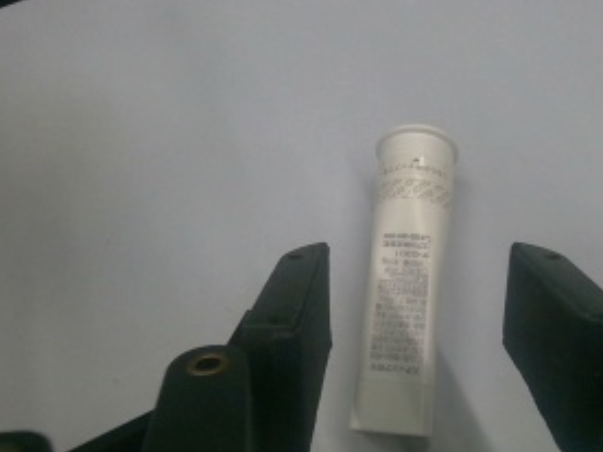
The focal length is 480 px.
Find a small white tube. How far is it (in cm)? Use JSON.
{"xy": [403, 280], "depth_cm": 12.7}
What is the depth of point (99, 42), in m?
0.217
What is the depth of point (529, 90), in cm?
18.4
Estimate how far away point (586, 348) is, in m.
0.069
